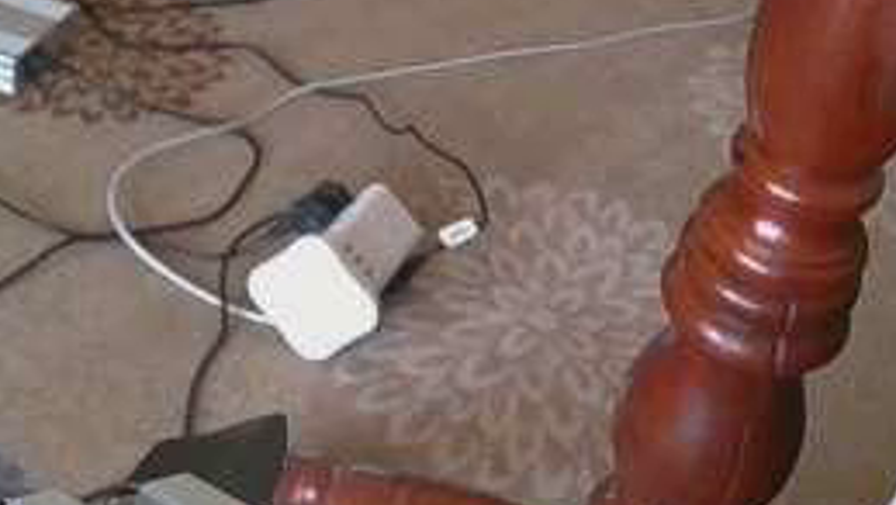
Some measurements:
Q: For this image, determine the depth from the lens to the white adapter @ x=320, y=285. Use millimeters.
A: about 1211 millimeters
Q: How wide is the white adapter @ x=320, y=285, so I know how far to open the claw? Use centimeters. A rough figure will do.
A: about 10 centimeters
